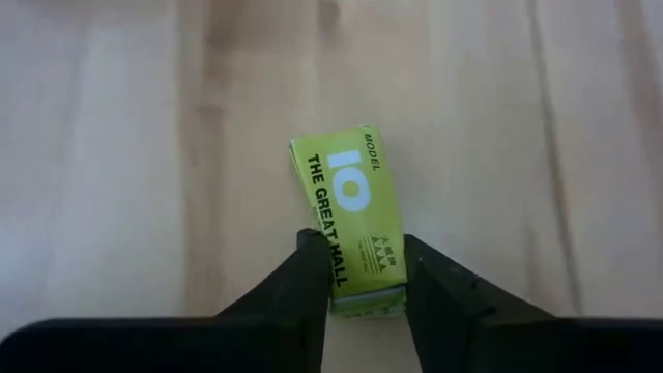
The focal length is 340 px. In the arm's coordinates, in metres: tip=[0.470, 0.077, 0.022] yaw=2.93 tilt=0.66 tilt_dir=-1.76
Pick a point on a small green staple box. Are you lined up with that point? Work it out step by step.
Small green staple box: pixel (350, 224)
Going straight down, the gripper lands at: (365, 248)
Error right in the image: about -0.005 m
Error up in the image: about 0.006 m
Image right, in the arm's axes = (cos(yaw), sin(yaw)) = (cos(2.93), sin(2.93)) = (-0.978, 0.210)
Image up, in the arm's axes = (-sin(yaw), cos(yaw)) = (-0.210, -0.978)
Move = error right * image right + error up * image up = -0.005 * (-0.978, 0.210) + 0.006 * (-0.210, -0.978) = (0.004, -0.007) m
New position = tip + move = (0.470, 0.077) + (0.004, -0.007) = (0.474, 0.070) m
Distance to move = sqrt(0.004^2 + (-0.007)^2) = 0.008 m
Lined up (within 0.02 m)? 0.008 < 0.02, so yes
